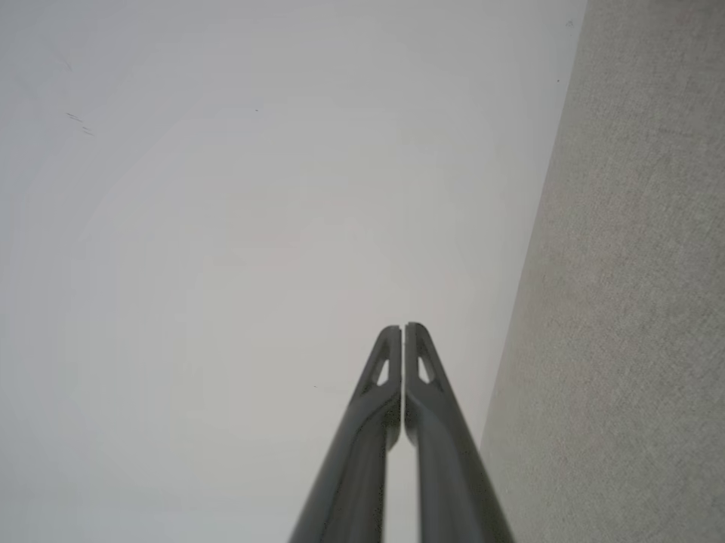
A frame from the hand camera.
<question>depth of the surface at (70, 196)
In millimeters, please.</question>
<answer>549</answer>
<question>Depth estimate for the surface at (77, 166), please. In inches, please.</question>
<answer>21</answer>
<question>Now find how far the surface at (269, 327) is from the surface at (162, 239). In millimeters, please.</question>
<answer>206</answer>
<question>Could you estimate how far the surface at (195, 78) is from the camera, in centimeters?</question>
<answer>49</answer>
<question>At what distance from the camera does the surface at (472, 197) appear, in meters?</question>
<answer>0.52</answer>
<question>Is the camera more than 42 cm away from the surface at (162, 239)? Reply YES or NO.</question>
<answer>YES.</answer>
